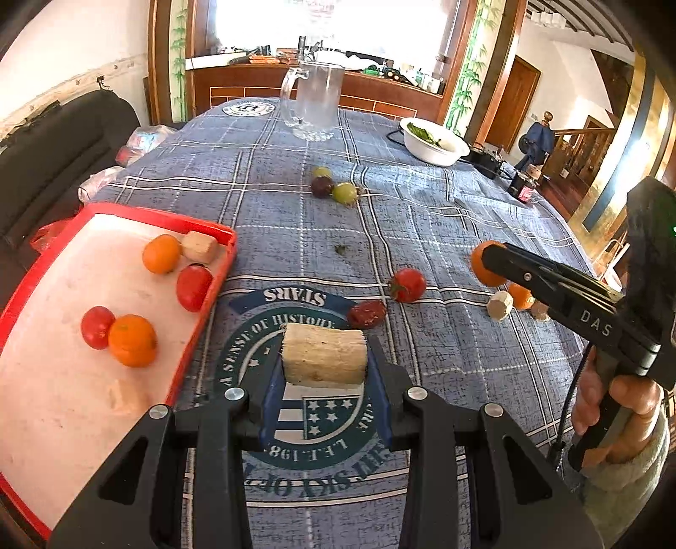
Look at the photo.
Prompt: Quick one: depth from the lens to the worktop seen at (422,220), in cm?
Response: 29.6

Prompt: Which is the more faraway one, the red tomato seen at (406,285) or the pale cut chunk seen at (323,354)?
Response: red tomato

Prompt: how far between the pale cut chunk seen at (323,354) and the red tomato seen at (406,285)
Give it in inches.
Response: 4.8

